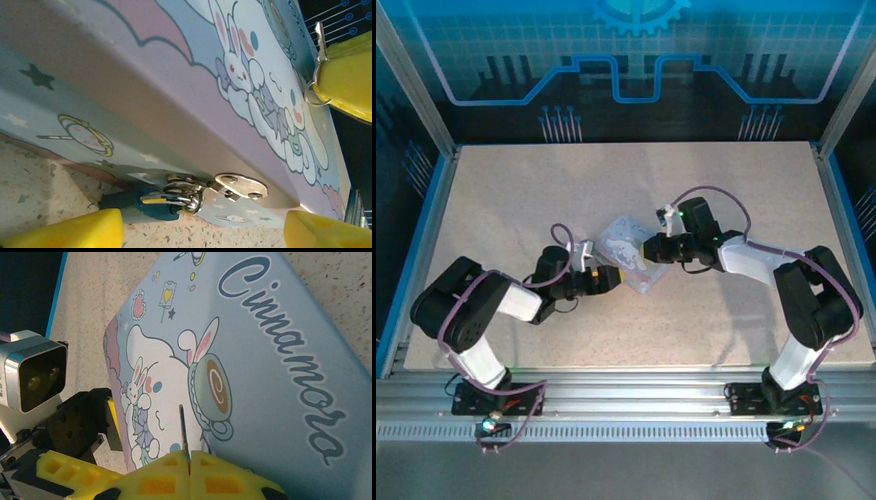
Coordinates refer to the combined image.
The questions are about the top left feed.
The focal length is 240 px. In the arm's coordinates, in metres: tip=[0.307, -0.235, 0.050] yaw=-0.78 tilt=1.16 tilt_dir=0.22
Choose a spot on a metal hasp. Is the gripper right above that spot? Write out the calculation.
Metal hasp: at (240, 185)
Spot straight below the gripper: (137, 224)
Error right in the image ~ -0.008 m (as if seen from straight overhead; perspective puts the point's pixel right of the landing spot)
Error up in the image ~ 0.011 m
Image right, in the arm's axes = (cos(yaw), sin(yaw)) = (cos(-0.78), sin(-0.78)) = (0.711, -0.703)
Image up, in the arm's axes = (-sin(yaw), cos(yaw)) = (0.703, 0.711)
Move = error right * image right + error up * image up = -0.008 * (0.711, -0.703) + 0.011 * (0.703, 0.711) = (0.002, 0.013) m
New position = tip + move = (0.307, -0.235) + (0.002, 0.013) = (0.309, -0.222) m
Length of the move = sqrt(0.002**2 + 0.013**2) = 0.013 m
Lined up (within 0.02 m)? 0.013 < 0.02, so yes
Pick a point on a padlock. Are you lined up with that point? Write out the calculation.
Padlock: at (144, 204)
Spot straight below the gripper: (137, 224)
Error right in the image ~ -0.016 m (as if seen from straight overhead; perspective puts the point's pixel right of the landing spot)
Error up in the image ~ 0.006 m
Image right, in the arm's axes = (cos(yaw), sin(yaw)) = (cos(-0.78), sin(-0.78)) = (0.711, -0.703)
Image up, in the arm's axes = (-sin(yaw), cos(yaw)) = (0.703, 0.711)
Move = error right * image right + error up * image up = -0.016 * (0.711, -0.703) + 0.006 * (0.703, 0.711) = (-0.007, 0.016) m
New position = tip + move = (0.307, -0.235) + (-0.007, 0.016) = (0.300, -0.219) m
Length of the move = sqrt((-0.007)**2 + 0.016**2) = 0.017 m
Lined up (within 0.02 m)? 0.017 < 0.02, so yes
